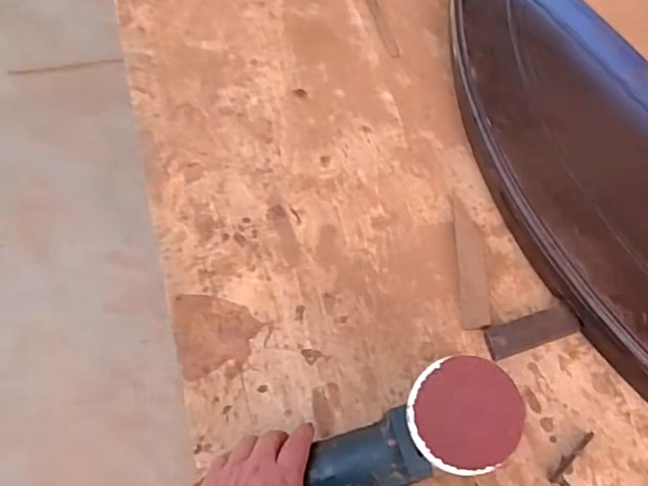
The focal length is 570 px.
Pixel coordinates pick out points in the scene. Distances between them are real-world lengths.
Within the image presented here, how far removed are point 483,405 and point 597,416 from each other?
0.169 metres

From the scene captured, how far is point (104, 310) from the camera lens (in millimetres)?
1448

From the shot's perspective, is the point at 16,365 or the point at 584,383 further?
the point at 16,365

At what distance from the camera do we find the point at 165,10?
0.875 metres

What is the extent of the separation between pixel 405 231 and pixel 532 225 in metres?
0.147

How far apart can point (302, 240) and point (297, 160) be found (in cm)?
11.4

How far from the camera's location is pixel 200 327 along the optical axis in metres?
0.628

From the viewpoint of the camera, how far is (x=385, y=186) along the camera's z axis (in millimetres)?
692

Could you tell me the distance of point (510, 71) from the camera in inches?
26.93

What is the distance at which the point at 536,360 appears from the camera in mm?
566

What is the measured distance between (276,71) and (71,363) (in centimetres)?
94.1

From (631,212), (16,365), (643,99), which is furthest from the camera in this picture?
(16,365)

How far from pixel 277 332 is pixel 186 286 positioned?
116mm

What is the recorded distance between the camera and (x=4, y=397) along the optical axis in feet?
4.548

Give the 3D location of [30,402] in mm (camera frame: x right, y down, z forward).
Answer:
(-647, 361, 1373)

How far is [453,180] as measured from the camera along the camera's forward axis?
0.684 meters

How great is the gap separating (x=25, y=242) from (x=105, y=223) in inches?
8.79

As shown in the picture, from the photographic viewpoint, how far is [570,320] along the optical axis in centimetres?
56.4

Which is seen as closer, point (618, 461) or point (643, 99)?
point (618, 461)

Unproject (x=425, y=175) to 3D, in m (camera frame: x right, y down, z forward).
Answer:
(0.128, -0.083, 0.694)

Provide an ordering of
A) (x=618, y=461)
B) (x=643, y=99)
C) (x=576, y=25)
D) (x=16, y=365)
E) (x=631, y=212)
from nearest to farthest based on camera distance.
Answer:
(x=618, y=461) < (x=631, y=212) < (x=643, y=99) < (x=576, y=25) < (x=16, y=365)

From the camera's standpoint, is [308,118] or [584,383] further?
[308,118]

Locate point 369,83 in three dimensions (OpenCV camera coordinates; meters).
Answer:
(0.065, -0.213, 0.775)
